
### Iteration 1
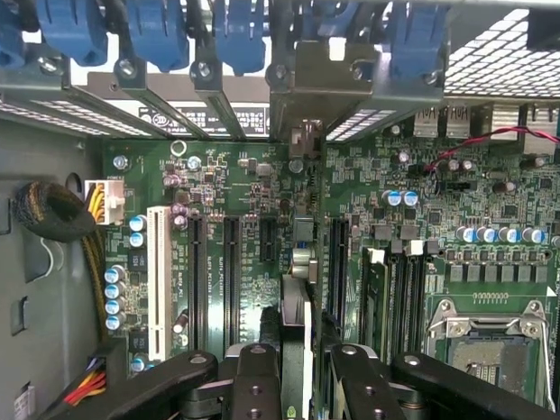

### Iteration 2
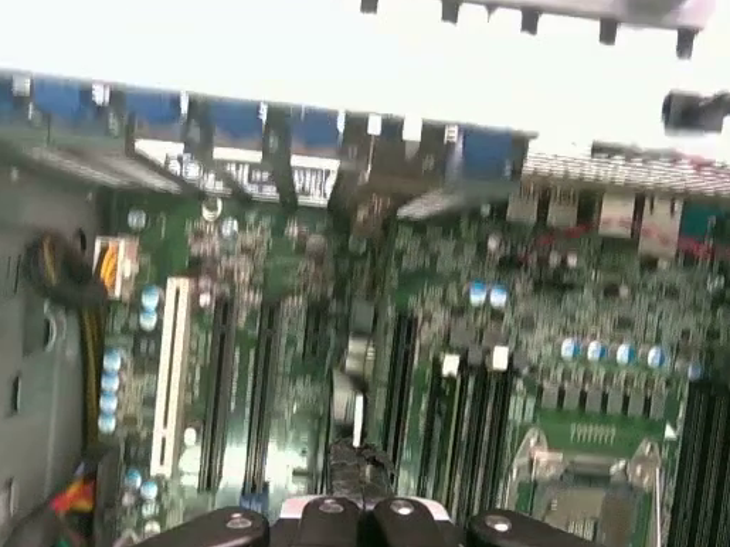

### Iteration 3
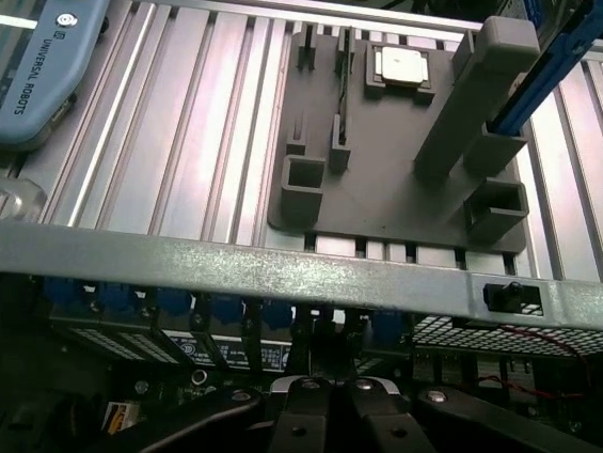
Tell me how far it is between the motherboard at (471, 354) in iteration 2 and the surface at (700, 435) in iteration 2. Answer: 12.1 centimeters
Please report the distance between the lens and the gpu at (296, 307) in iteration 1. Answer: 13.8 centimeters
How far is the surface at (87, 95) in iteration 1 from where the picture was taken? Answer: 10.5 centimeters
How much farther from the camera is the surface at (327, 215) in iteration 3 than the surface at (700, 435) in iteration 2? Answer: 6.1 centimeters
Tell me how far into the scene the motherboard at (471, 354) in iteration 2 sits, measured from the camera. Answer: 24.4 centimeters
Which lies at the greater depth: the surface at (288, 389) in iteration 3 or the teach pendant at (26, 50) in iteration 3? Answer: the teach pendant at (26, 50) in iteration 3
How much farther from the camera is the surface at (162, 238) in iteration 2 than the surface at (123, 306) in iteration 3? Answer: 8.8 centimeters
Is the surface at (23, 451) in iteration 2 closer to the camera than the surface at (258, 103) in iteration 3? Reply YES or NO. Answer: YES
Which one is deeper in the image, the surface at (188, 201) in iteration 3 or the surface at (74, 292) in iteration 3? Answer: the surface at (188, 201) in iteration 3
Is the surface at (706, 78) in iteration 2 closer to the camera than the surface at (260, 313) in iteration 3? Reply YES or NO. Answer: YES
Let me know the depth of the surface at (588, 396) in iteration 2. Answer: 26.1 centimeters
